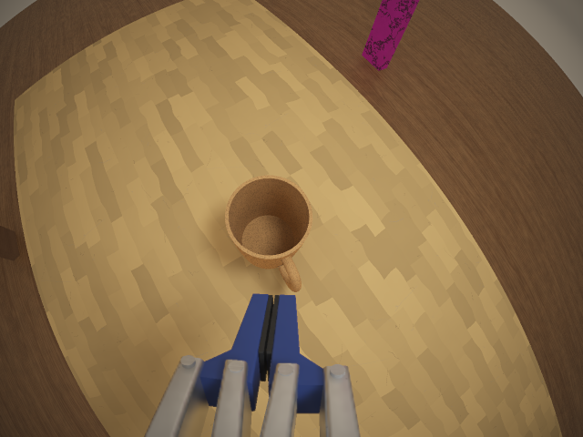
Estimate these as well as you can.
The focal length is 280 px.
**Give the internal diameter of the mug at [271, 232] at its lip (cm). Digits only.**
7

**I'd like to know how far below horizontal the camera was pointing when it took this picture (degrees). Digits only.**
72

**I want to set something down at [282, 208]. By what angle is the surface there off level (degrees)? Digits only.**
87

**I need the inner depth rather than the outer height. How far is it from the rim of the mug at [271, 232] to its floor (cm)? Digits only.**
10

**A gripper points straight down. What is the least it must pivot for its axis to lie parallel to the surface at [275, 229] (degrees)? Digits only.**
90

